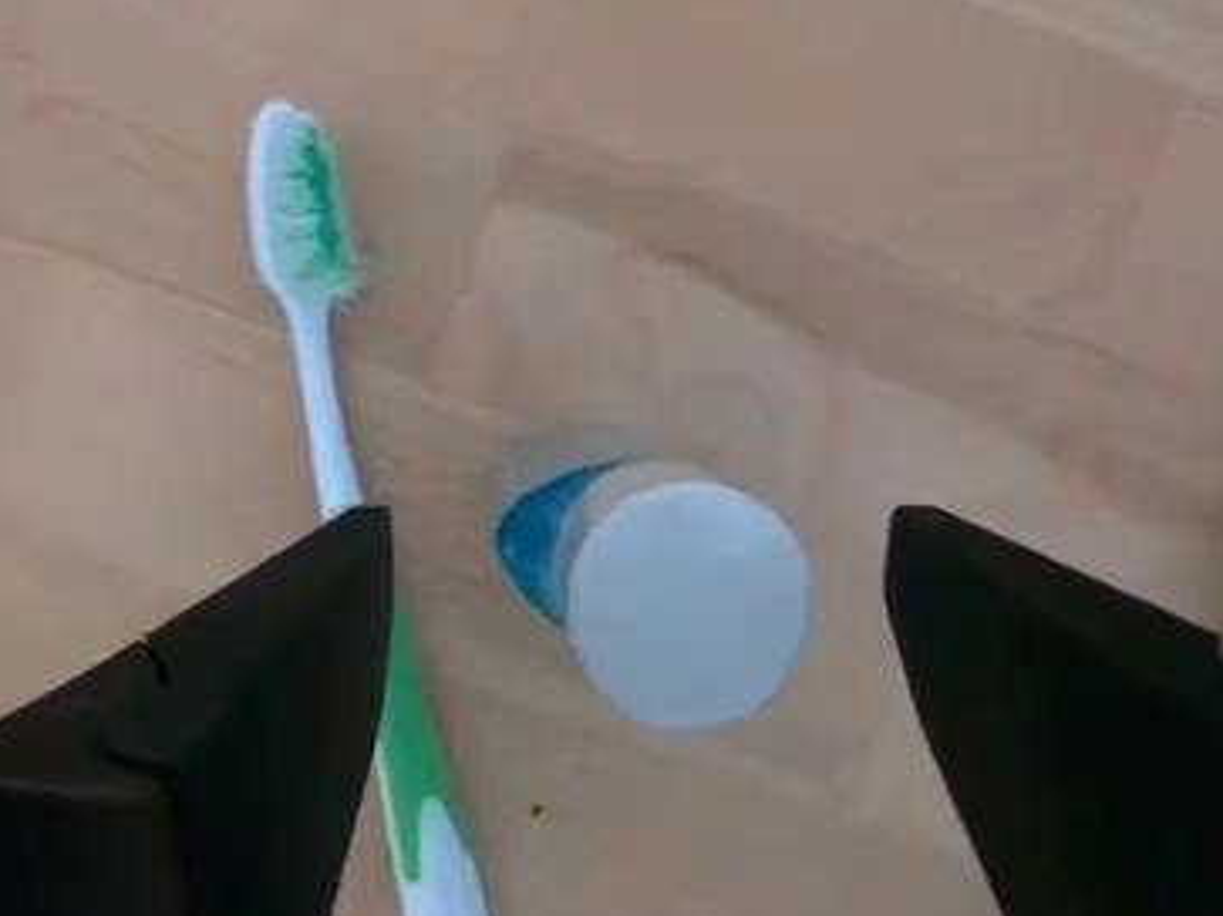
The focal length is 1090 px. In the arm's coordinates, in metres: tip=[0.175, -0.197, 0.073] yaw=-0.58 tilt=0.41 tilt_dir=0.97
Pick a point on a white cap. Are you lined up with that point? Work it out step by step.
White cap: at (665, 597)
Where the gripper would land: (637, 546)
Offset right in the image ≈ 0.003 m
Offset up in the image ≈ -0.004 m
Image right, in the arm's axes = (cos(yaw), sin(yaw)) = (cos(-0.58), sin(-0.58)) = (0.836, -0.548)
Image up, in the arm's axes = (-sin(yaw), cos(yaw)) = (0.548, 0.836)
Move = offset right · image right + offset up · image up = 0.003 · (0.836, -0.548) + (-0.004) · (0.548, 0.836) = (0.000, -0.005) m
New position = tip + move = (0.175, -0.197) + (0.000, -0.005) = (0.175, -0.202) m
Distance to move = √(0.000² + (-0.005)²) = 0.005 m
Lined up (within 0.02 m)? 0.005 < 0.02, so yes
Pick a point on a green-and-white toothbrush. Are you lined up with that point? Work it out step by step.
Green-and-white toothbrush: at (335, 473)
Where the gripper would land: (637, 546)
Offset right in the image ≈ -0.043 m
Offset up in the image ≈ 0.004 m
Image right, in the arm's axes = (cos(yaw), sin(yaw)) = (cos(-0.58), sin(-0.58)) = (0.836, -0.548)
Image up, in the arm's axes = (-sin(yaw), cos(yaw)) = (0.548, 0.836)
Move = offset right · image right + offset up · image up = -0.043 · (0.836, -0.548) + 0.004 · (0.548, 0.836) = (-0.034, 0.027) m
New position = tip + move = (0.175, -0.197) + (-0.034, 0.027) = (0.141, -0.170) m
Distance to move = √((-0.034)² + 0.027²) = 0.043 m
Lined up (within 0.02 m)? 0.043 ≥ 0.02, so no
